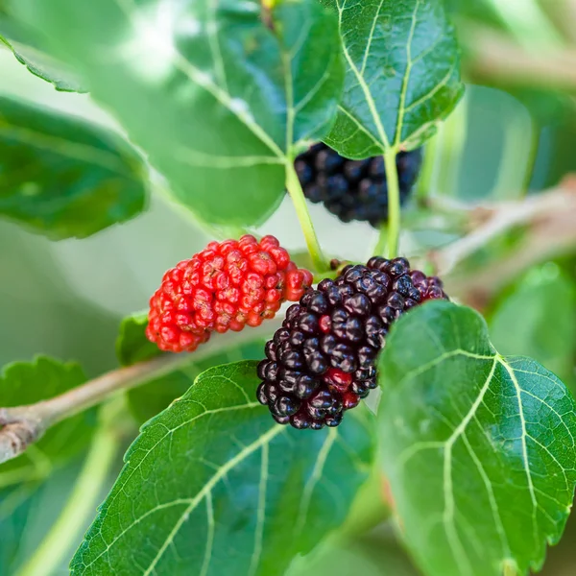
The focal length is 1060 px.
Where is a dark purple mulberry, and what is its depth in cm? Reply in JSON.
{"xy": [338, 342], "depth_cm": 11.3}
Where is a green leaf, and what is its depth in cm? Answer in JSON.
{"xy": [224, 486], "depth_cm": 13.1}
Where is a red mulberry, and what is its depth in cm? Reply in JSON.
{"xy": [223, 291], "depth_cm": 11.9}
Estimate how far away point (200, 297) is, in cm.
12.0
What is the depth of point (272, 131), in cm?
11.0
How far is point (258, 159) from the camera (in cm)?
11.0
